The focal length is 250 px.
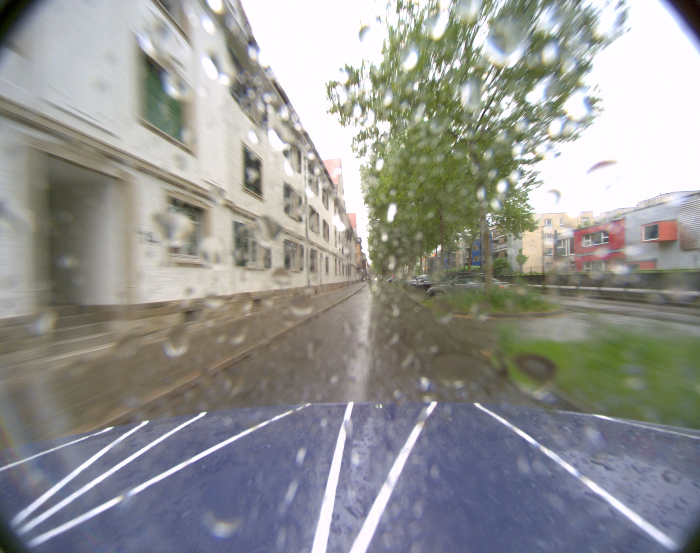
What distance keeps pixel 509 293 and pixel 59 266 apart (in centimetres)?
1263

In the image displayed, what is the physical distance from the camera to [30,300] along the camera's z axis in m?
3.62

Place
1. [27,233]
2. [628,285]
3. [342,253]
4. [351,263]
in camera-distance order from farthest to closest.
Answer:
[351,263]
[342,253]
[628,285]
[27,233]

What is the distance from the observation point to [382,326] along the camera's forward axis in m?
8.24

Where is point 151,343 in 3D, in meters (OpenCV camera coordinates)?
(-4.35, 1.40, 5.34)

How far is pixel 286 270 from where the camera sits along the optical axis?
12.5 m

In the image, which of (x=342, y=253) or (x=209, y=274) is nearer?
(x=209, y=274)

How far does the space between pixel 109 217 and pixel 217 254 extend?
3.00m

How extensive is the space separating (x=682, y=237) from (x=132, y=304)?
123 ft

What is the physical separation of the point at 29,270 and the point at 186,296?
9.17 feet

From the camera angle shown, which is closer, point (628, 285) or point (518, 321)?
point (518, 321)

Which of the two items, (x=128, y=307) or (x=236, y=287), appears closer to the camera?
(x=128, y=307)

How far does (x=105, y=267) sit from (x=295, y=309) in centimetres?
680

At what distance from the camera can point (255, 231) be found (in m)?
9.63

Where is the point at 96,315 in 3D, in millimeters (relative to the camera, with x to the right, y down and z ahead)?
(-5128, 726, 4944)

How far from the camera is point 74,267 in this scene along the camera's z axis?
16.6 ft

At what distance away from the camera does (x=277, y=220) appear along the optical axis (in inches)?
462

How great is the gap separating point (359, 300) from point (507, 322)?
936 cm

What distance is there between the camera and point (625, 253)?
87.3 feet

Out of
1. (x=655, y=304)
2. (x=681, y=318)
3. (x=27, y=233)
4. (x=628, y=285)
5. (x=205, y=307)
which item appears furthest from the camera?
(x=628, y=285)

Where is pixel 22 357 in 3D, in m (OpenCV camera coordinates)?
(-4.68, 1.10, 3.49)

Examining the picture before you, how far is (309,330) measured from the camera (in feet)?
25.2

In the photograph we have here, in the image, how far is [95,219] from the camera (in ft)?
16.2
